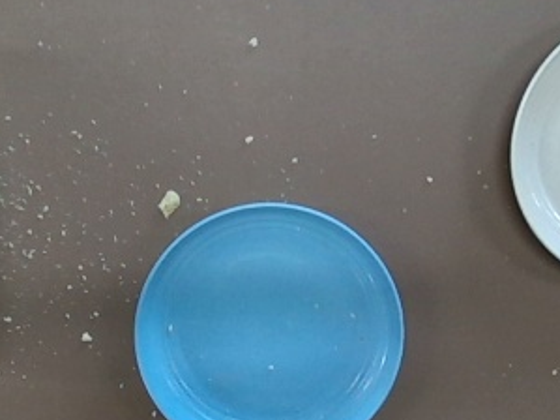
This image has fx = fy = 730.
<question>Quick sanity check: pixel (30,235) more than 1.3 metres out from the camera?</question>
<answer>No</answer>
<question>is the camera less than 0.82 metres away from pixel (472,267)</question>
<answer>Yes</answer>
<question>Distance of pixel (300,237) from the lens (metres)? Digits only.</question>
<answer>0.536</answer>
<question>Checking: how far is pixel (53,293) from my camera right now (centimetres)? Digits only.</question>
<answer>54.4</answer>
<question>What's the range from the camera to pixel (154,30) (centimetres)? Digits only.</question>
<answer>53.0</answer>
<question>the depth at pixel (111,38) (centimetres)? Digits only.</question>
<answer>52.9</answer>
